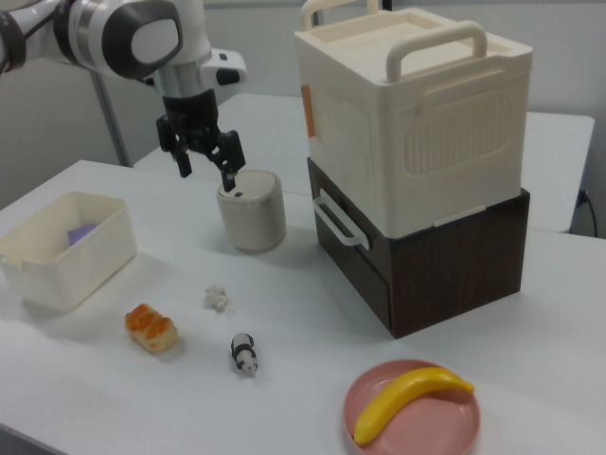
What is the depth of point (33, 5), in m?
0.705
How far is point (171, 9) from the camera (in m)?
0.702
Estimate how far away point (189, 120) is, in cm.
82.0
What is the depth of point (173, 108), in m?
0.813
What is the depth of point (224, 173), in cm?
88.1
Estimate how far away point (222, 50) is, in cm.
82.9
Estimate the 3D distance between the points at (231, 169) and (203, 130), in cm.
7.0
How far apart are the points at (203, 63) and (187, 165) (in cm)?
21.1
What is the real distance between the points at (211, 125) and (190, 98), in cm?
4.9
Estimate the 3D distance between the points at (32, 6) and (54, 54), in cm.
5.9
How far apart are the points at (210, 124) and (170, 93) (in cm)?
7.6
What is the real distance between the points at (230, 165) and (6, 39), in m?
0.329
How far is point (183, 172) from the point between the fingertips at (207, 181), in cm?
4.5
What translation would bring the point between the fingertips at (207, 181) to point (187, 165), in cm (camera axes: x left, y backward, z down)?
3.6, -1.1, -2.7
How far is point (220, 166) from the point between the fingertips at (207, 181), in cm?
6.8
